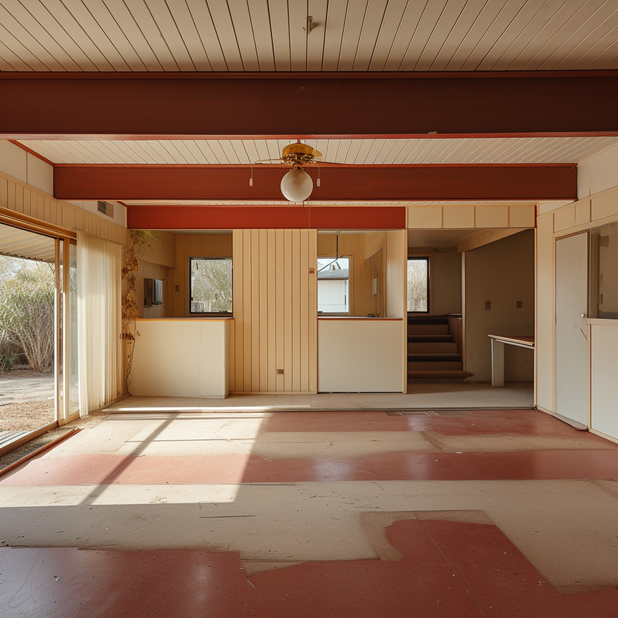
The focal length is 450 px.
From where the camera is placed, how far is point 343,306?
10.1 meters

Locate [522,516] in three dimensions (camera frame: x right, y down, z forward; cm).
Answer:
(140, 136, 293)

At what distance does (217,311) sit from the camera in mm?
9203

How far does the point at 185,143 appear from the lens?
162 inches

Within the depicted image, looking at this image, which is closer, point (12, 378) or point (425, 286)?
point (12, 378)

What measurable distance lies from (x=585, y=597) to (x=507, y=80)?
2.95 metres

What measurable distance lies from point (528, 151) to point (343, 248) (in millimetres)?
5700

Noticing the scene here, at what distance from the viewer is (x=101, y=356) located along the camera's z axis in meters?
5.73

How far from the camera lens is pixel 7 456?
4.07m

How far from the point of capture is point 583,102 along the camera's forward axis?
287 centimetres

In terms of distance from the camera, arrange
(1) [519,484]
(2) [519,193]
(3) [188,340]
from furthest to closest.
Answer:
(3) [188,340] > (2) [519,193] > (1) [519,484]

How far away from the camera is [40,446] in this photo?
4359 millimetres

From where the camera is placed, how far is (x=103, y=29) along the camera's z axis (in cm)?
241

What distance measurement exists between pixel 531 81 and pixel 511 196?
227 cm

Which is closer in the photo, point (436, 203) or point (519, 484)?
point (519, 484)

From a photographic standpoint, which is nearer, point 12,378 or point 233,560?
point 233,560

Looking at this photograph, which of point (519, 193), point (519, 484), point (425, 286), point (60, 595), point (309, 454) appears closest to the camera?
point (60, 595)

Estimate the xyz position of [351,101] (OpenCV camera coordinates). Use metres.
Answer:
(0.27, -1.34, 2.86)

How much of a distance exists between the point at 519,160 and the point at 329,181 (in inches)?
80.5

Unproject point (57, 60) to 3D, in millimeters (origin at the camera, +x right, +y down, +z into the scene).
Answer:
(-1527, -1508, 2697)

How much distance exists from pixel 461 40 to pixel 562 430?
4.30 metres

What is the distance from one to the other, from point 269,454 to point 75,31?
348cm

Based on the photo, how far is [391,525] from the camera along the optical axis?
2.80 meters
